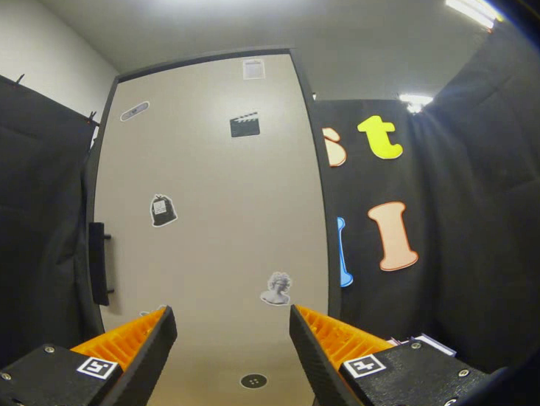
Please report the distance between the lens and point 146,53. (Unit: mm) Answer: 1710 mm
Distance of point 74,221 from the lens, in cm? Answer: 95.9 cm
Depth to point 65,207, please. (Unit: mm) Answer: 960 mm
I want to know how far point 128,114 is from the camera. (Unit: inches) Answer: 13.9 in
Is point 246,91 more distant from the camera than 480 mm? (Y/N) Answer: N
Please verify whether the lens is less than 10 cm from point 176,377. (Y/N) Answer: N
